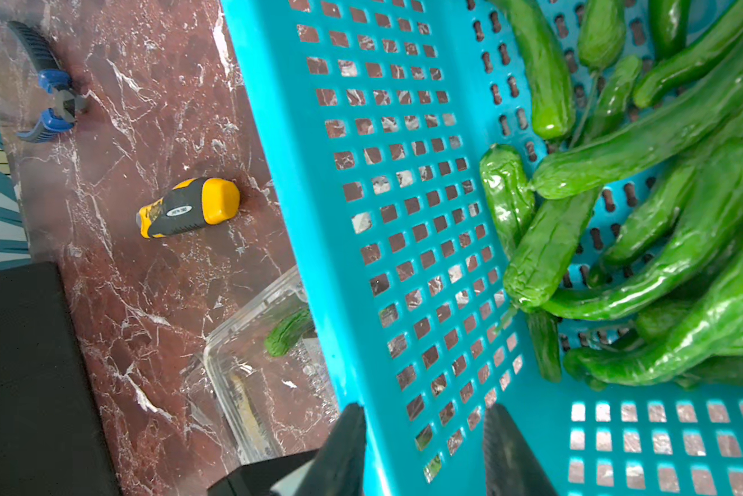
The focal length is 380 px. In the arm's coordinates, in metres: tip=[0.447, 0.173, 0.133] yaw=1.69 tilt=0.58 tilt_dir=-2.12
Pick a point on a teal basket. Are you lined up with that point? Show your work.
Teal basket: at (384, 69)
Where the gripper would land: (505, 315)
Error right in the image ≈ -0.050 m
Error up in the image ≈ 0.097 m
Image right, in the arm's axes = (cos(yaw), sin(yaw)) = (cos(1.69), sin(1.69)) = (-0.119, 0.993)
Image up, in the arm's axes = (-sin(yaw), cos(yaw)) = (-0.993, -0.119)
Move = error right × image right + error up × image up = -0.050 × (-0.119, 0.993) + 0.097 × (-0.993, -0.119) = (-0.090, -0.061) m
Goal = tip + move = (0.447, 0.173) + (-0.090, -0.061) = (0.357, 0.112) m
Distance to move = √((-0.090)² + (-0.061)²) = 0.109 m
Lined up (within 0.02 m)? 0.109 ≥ 0.02, so no
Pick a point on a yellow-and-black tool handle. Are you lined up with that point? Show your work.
Yellow-and-black tool handle: at (201, 203)
Where the gripper would land: (505, 315)
Error right in the image ≈ -0.239 m
Error up in the image ≈ 0.030 m
Image right, in the arm's axes = (cos(yaw), sin(yaw)) = (cos(1.69), sin(1.69)) = (-0.119, 0.993)
Image up, in the arm's axes = (-sin(yaw), cos(yaw)) = (-0.993, -0.119)
Move = error right × image right + error up × image up = -0.239 × (-0.119, 0.993) + 0.030 × (-0.993, -0.119) = (-0.001, -0.241) m
Goal = tip + move = (0.447, 0.173) + (-0.001, -0.241) = (0.446, -0.068) m
Distance to move = √((-0.001)² + (-0.241)²) = 0.241 m
Lined up (within 0.02 m)? 0.241 ≥ 0.02, so no
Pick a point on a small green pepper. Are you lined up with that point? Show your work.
Small green pepper: at (541, 49)
Where the gripper would land: (505, 315)
Error right in the image ≈ 0.007 m
Error up in the image ≈ 0.106 m
Image right, in the arm's axes = (cos(yaw), sin(yaw)) = (cos(1.69), sin(1.69)) = (-0.119, 0.993)
Image up, in the arm's axes = (-sin(yaw), cos(yaw)) = (-0.993, -0.119)
Move = error right × image right + error up × image up = 0.007 × (-0.119, 0.993) + 0.106 × (-0.993, -0.119) = (-0.106, -0.006) m
Goal = tip + move = (0.447, 0.173) + (-0.106, -0.006) = (0.341, 0.167) m
Distance to move = √((-0.106)² + (-0.006)²) = 0.106 m
Lined up (within 0.02 m)? 0.106 ≥ 0.02, so no
